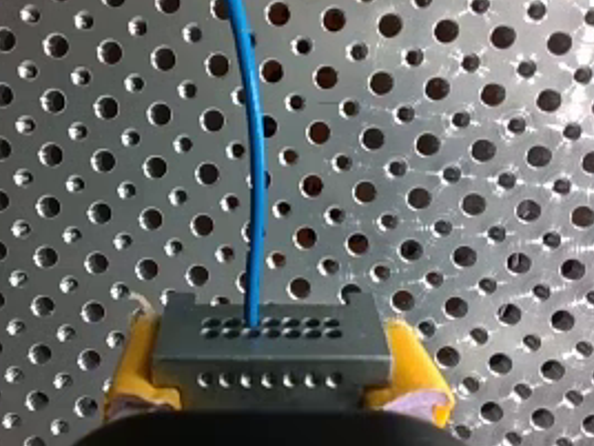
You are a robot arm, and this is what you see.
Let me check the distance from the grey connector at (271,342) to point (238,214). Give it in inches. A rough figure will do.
6 inches.

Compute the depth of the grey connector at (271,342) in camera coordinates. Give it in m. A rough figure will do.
0.12 metres.

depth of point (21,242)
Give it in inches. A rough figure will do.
10 inches.

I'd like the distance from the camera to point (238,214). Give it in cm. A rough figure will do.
26 centimetres.

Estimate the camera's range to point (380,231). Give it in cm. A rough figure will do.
26 centimetres.

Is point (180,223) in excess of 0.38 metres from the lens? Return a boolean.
False

